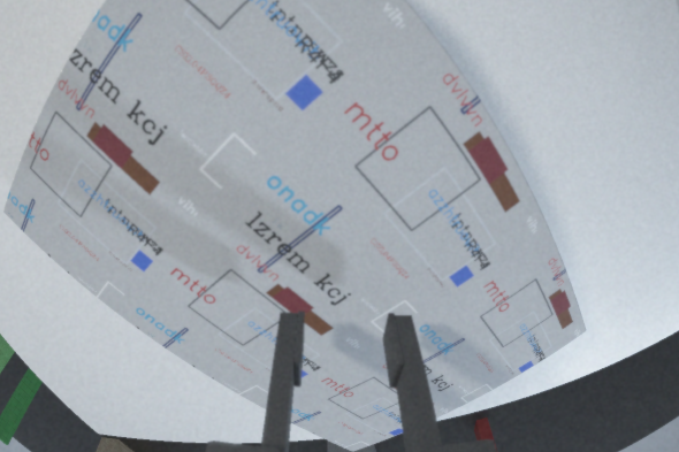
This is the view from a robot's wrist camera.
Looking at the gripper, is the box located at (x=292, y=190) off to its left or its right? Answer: Left.
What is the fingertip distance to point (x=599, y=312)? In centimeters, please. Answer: 21.1 centimeters.
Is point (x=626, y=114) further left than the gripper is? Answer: No.
